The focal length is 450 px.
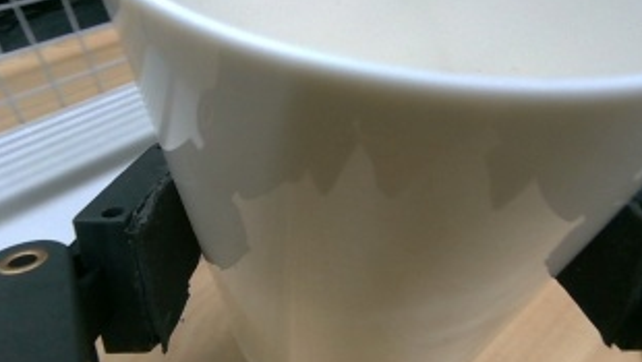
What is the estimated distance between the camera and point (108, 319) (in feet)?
0.25

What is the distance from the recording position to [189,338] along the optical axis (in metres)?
0.20

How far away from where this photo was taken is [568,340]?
202 millimetres

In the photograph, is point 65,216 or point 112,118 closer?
point 65,216

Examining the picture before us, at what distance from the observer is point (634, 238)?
72 mm

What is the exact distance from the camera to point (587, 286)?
84 millimetres

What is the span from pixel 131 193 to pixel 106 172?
0.20 m

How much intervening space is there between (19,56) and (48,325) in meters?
0.39

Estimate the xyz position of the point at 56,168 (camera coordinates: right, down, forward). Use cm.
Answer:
(-14.8, -0.7, 25.6)

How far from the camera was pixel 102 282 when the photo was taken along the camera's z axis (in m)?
0.07

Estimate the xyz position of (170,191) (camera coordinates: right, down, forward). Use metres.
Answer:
(-0.027, 0.002, 0.082)

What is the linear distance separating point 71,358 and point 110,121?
10.29 inches

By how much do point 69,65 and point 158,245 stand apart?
349 mm

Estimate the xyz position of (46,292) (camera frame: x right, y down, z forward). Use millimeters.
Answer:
(-37, 15, 63)

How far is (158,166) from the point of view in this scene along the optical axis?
0.09m

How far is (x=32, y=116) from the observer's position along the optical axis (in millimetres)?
312

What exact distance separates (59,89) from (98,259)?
11.68 inches

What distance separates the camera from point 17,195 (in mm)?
243

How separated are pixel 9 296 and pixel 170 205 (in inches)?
1.07
